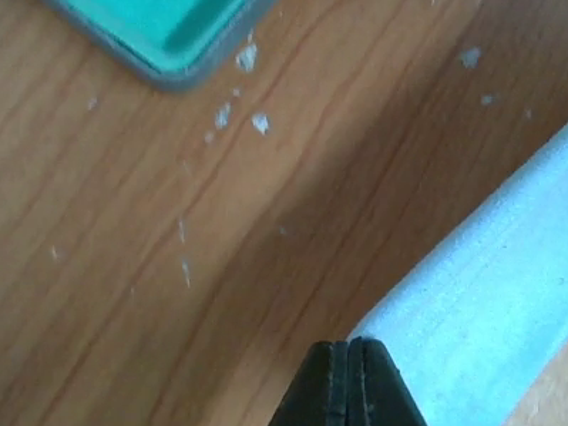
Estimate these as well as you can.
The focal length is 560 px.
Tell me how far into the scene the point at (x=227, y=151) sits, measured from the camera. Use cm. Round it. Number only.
13

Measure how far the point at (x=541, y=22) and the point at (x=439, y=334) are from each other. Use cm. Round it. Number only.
9

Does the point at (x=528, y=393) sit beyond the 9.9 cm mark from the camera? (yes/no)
yes

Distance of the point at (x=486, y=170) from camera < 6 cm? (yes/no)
no

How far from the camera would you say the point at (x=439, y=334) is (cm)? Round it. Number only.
12

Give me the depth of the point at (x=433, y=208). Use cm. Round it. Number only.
14

